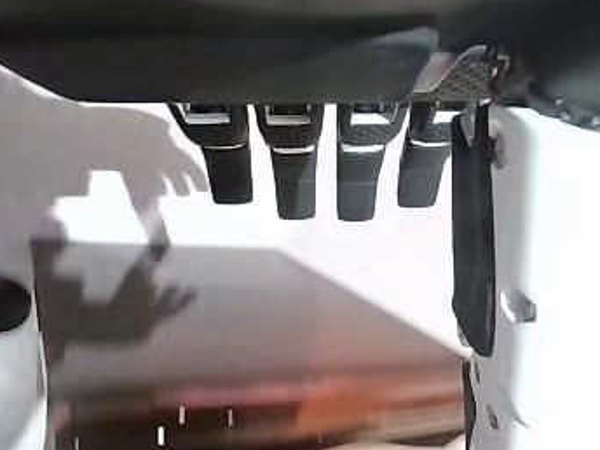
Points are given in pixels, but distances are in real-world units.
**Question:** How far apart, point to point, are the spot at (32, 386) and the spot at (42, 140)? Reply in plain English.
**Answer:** Just about 20.3 cm.

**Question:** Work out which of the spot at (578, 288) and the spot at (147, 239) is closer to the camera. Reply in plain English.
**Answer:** The spot at (578, 288) is in front.

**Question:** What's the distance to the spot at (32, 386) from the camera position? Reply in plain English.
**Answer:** I'd say 46.7 cm.

